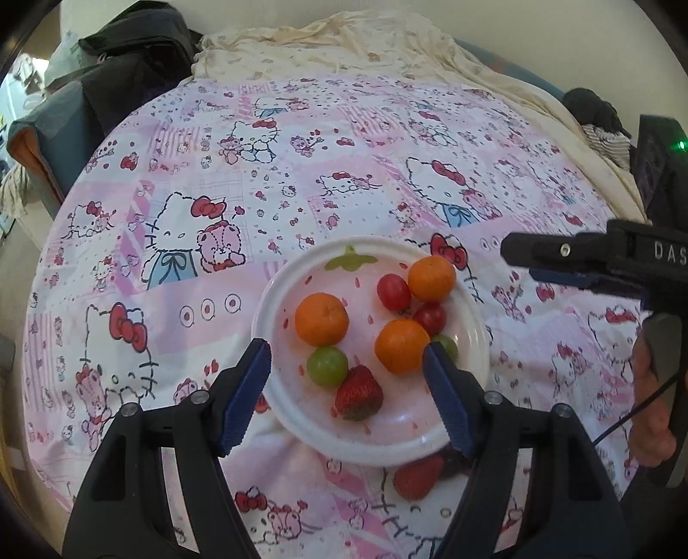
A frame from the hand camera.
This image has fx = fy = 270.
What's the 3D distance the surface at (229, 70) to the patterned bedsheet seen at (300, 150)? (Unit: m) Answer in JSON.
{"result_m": 0.629}
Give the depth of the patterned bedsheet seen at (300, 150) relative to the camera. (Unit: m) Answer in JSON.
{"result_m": 0.348}
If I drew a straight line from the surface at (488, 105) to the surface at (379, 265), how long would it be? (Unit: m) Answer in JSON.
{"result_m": 0.765}
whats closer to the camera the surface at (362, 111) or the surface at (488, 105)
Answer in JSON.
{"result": "surface at (362, 111)"}
